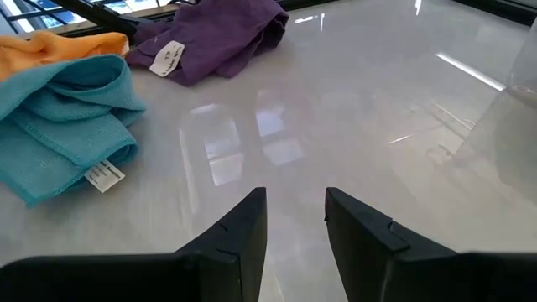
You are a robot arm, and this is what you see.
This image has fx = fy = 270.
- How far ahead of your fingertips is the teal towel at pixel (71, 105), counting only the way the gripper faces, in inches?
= 5.1
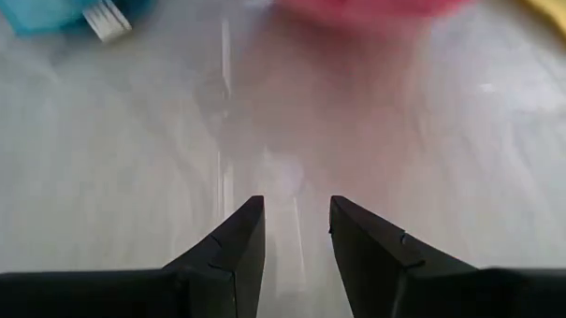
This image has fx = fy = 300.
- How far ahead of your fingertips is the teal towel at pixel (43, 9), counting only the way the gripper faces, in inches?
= 4.1
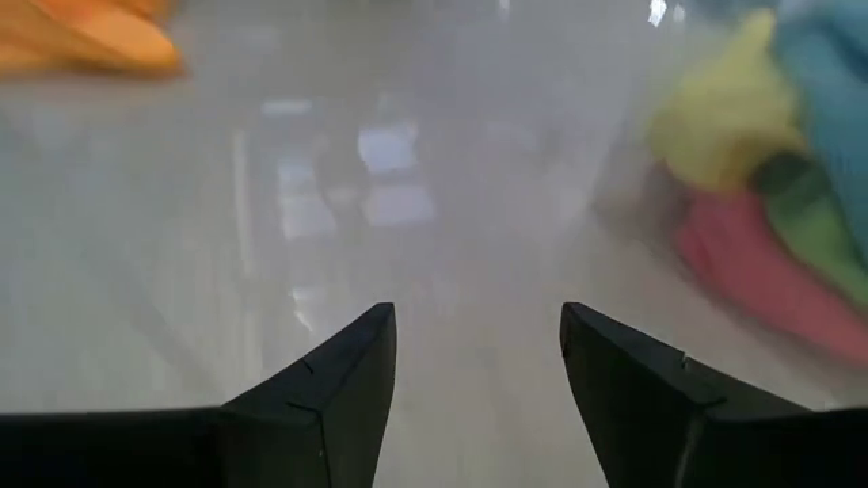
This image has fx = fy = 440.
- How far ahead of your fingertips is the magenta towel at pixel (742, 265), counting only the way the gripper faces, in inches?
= 4.0
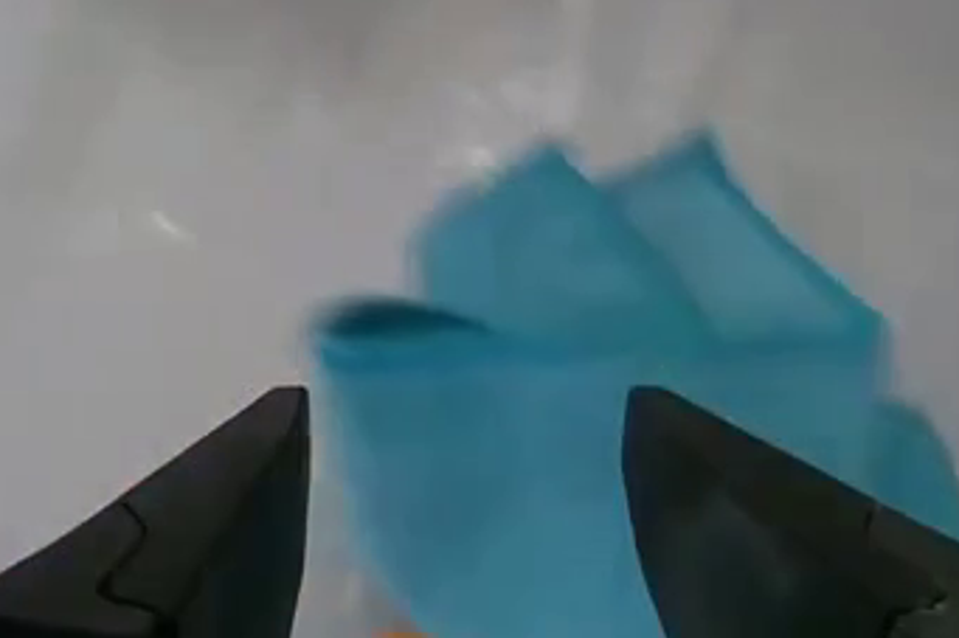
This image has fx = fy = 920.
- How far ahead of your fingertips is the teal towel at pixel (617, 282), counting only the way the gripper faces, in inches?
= 5.0
